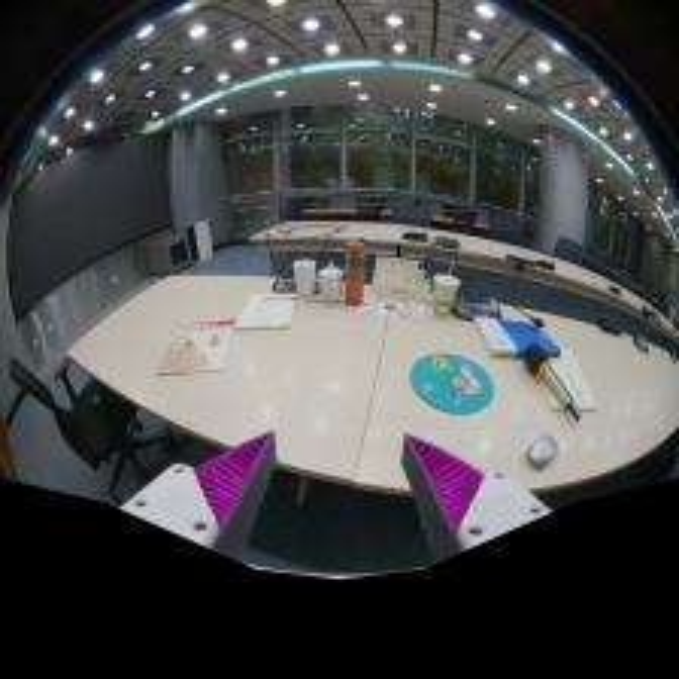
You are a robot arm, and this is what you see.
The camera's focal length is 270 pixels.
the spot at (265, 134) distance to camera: 405.5 cm.
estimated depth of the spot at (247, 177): 461.0 cm.
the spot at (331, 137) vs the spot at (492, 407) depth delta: 362.4 cm.
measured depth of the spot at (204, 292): 109.6 cm.
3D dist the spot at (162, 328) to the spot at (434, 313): 99.7 cm.
